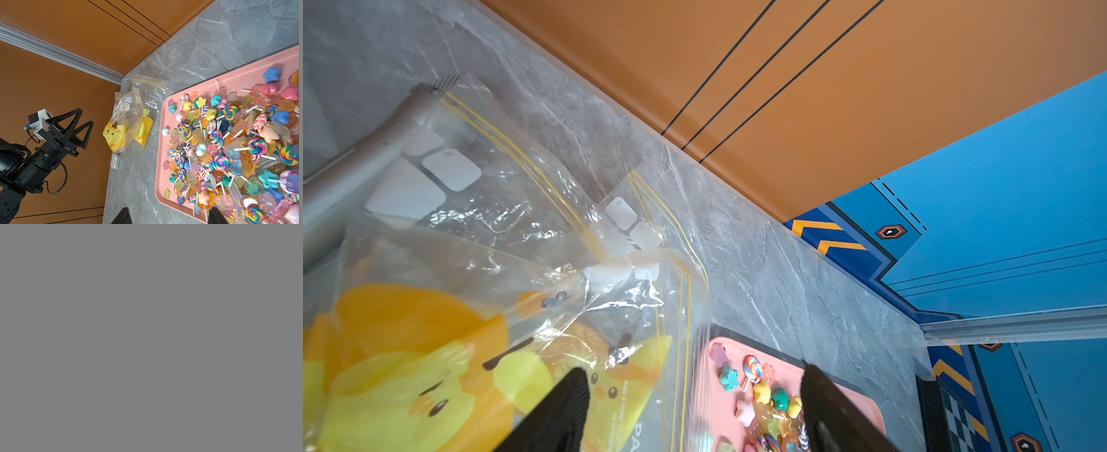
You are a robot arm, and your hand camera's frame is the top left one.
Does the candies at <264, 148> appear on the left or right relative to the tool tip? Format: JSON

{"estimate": "right"}

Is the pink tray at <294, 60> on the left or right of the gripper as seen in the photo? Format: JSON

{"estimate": "right"}

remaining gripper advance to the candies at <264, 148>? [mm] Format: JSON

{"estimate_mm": 115}

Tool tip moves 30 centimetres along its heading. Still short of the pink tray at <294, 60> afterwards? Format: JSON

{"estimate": false}

